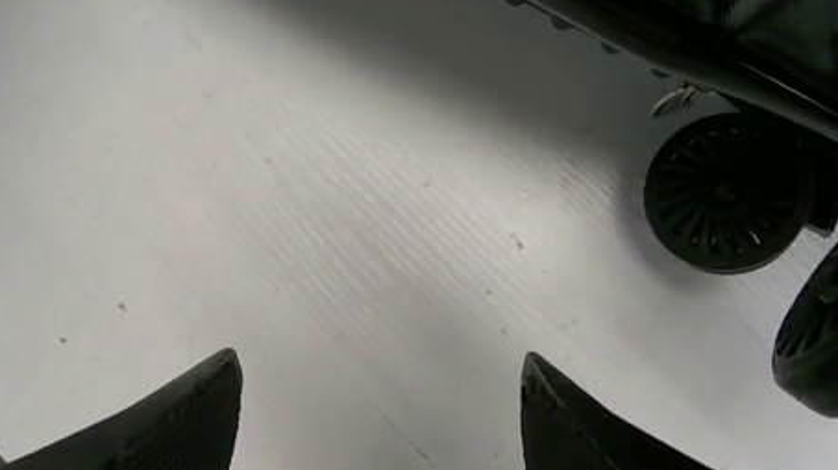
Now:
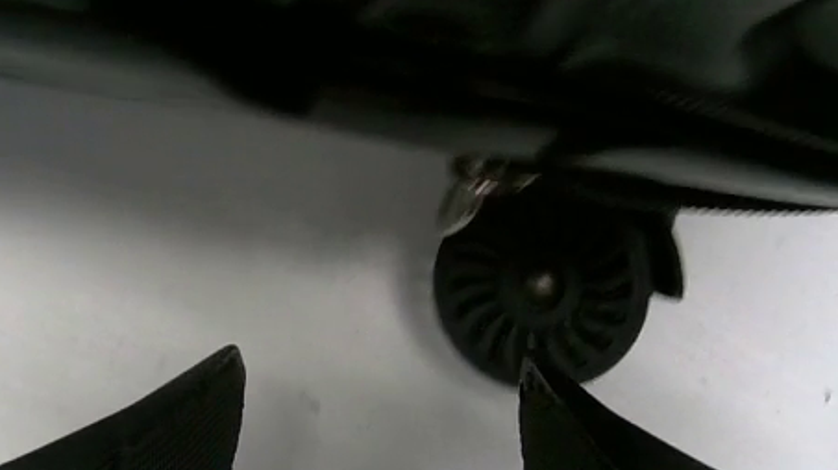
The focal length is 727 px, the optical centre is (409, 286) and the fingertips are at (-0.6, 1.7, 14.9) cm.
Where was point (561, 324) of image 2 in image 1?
[731, 221]
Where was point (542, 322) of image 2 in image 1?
[719, 216]
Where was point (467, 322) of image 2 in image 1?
[663, 204]
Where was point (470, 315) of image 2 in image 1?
[668, 200]
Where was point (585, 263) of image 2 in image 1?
[763, 184]
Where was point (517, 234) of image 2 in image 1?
[718, 152]
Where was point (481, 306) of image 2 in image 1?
[678, 195]
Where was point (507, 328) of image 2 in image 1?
[692, 214]
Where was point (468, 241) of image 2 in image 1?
[682, 148]
